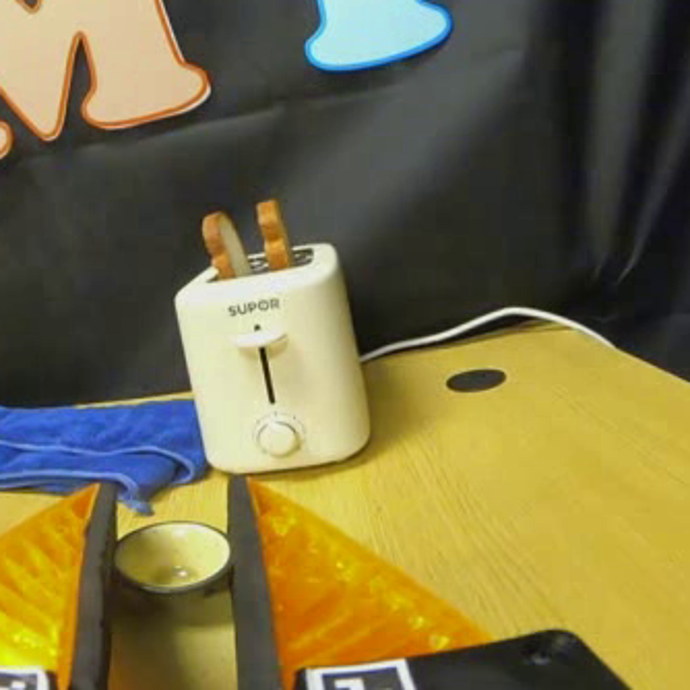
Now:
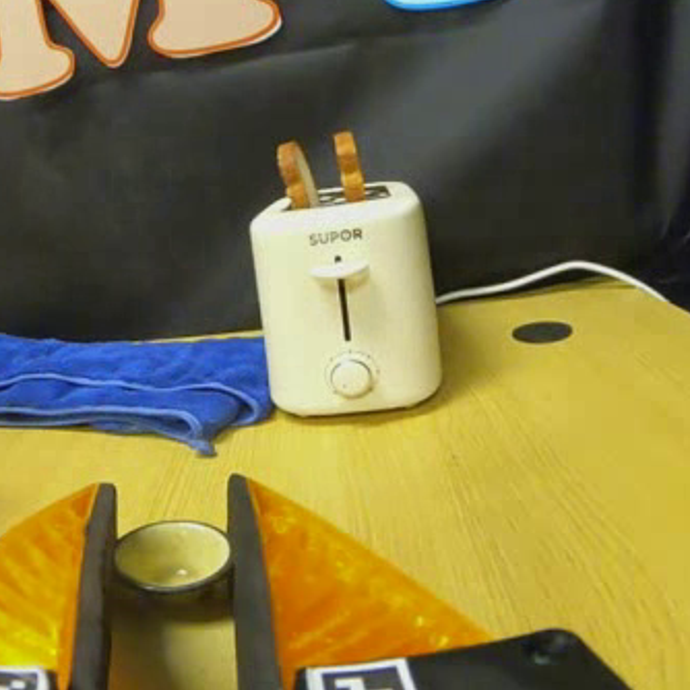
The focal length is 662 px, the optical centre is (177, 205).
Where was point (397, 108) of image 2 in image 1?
[326, 168]
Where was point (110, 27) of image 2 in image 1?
[44, 101]
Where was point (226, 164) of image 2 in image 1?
[162, 230]
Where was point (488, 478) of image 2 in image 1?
[411, 531]
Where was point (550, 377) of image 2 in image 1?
[480, 425]
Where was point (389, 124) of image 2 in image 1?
[318, 185]
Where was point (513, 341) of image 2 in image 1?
[446, 391]
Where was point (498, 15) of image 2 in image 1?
[422, 71]
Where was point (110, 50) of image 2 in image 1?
[45, 123]
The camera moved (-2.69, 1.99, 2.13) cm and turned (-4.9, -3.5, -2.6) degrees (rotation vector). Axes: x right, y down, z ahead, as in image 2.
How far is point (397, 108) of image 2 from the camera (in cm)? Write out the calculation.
Same point in image 1: (326, 168)
Lens distortion: too large to triangulate
Estimated depth ≈ 69.7 cm
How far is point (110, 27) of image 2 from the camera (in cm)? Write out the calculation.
Same point in image 1: (44, 101)
Lens distortion: too large to triangulate
Estimated depth ≈ 78.3 cm
